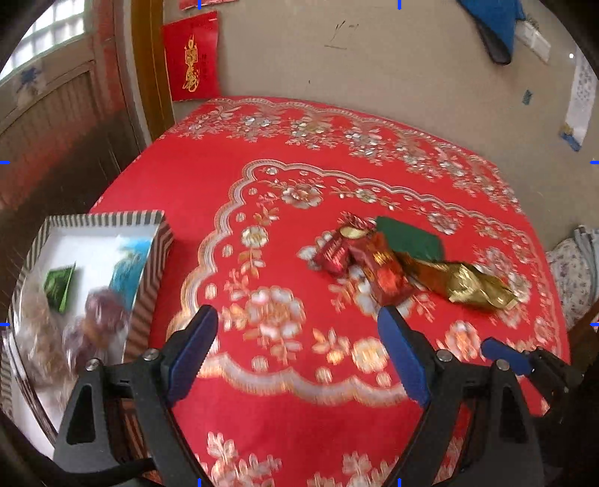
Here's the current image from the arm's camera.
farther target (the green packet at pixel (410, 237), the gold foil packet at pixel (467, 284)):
green packet
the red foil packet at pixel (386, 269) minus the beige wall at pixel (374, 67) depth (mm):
-196
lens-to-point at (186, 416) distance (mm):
126
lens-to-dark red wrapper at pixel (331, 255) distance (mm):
216
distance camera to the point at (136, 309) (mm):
139
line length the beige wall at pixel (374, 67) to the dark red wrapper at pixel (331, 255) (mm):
489
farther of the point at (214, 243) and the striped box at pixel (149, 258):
point at (214, 243)
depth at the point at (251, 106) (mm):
444
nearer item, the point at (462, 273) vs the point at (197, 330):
point at (197, 330)
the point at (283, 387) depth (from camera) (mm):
151
